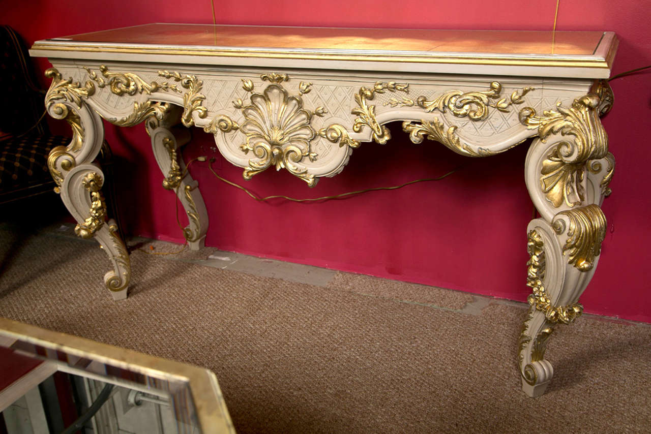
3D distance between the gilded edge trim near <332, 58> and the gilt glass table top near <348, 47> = 0.11 m
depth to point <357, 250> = 3.49 m
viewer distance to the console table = 2.62 m
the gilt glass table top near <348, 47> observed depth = 2.63 m
